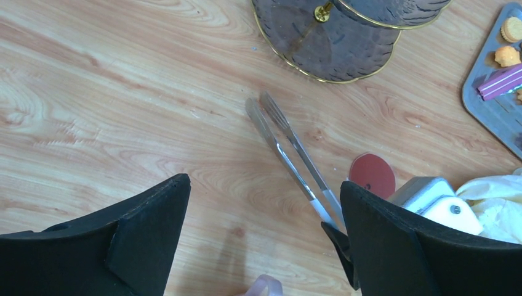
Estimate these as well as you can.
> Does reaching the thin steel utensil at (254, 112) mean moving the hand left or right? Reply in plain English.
Relative to my fingers, the thin steel utensil at (254, 112) is on my left.
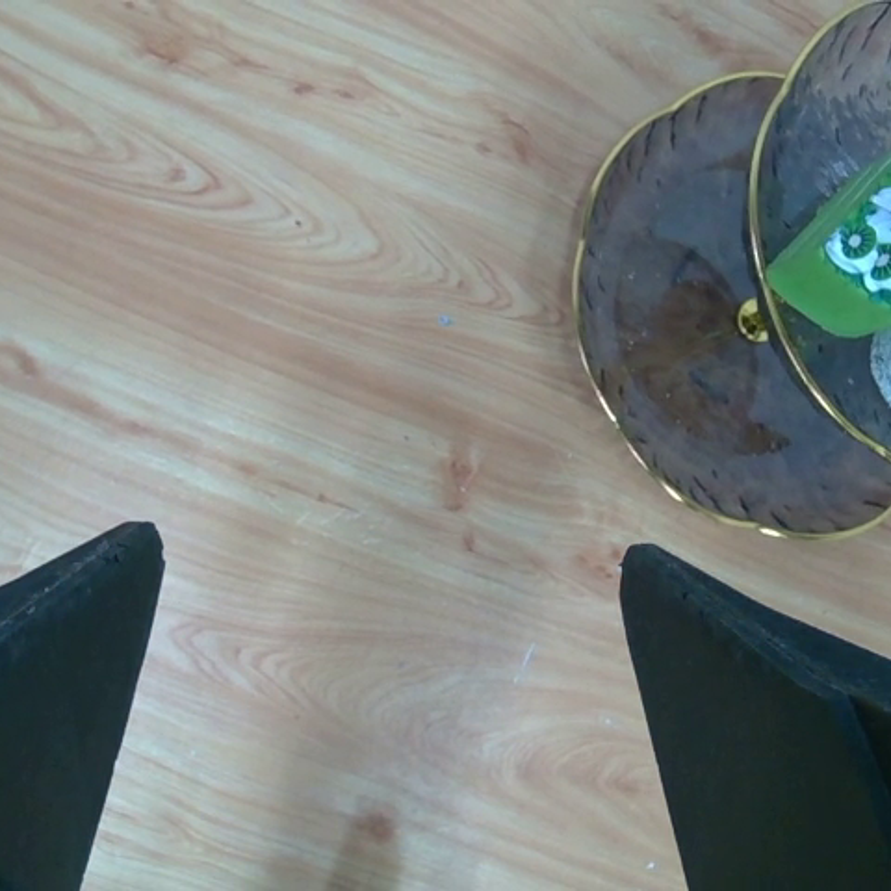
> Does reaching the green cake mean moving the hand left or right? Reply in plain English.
Relative to my fingers, the green cake is on my right.
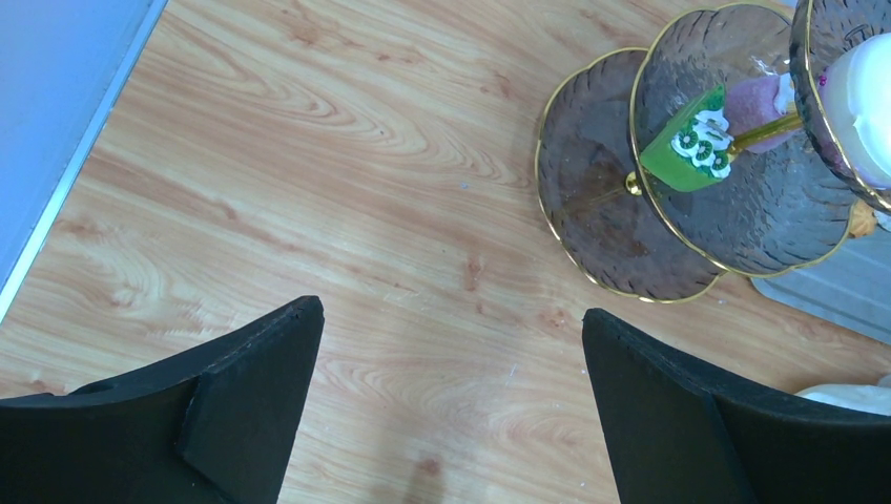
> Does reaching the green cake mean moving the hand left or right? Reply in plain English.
Relative to my fingers, the green cake is on my right.
